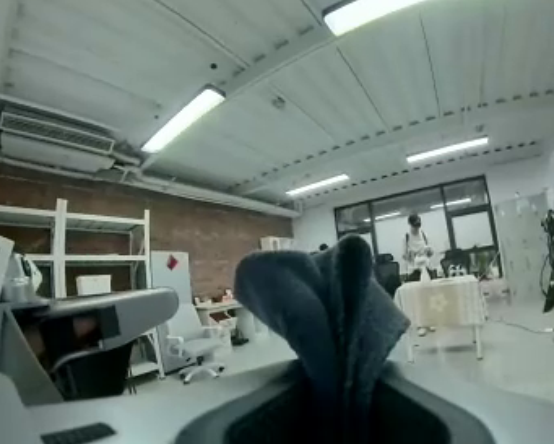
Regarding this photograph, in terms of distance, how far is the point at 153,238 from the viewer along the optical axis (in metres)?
3.695

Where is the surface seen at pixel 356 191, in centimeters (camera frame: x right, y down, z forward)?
(170.1, -69.3, 511.8)

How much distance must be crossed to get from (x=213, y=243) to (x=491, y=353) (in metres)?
4.408

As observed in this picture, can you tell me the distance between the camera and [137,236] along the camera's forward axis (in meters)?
3.298

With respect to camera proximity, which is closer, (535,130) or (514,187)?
(535,130)

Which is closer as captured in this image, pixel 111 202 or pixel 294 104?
pixel 294 104

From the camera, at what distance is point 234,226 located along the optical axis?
495.5 cm

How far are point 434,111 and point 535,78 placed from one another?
1.321 m

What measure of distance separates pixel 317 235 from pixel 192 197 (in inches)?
112.14

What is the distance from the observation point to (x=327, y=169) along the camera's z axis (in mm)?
4447

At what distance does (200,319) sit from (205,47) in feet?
10.690

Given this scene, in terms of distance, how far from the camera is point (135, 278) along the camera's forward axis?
319.4 centimetres

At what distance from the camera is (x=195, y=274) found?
4.113m

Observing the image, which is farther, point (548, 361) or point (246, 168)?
point (246, 168)

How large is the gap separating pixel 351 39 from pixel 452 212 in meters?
3.757

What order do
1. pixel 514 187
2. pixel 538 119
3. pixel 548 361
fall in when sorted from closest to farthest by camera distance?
pixel 548 361 < pixel 538 119 < pixel 514 187

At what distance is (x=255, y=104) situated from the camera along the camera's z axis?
2665 millimetres

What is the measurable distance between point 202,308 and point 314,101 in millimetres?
3169

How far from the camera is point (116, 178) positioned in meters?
3.225

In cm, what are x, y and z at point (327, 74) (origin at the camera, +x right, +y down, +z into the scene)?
(42.8, -144.7, 218.6)

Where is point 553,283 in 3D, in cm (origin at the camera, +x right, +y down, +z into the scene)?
(207.3, 45.0, 109.2)

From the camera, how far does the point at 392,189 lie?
4.663 metres

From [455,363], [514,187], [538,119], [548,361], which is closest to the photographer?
[548,361]
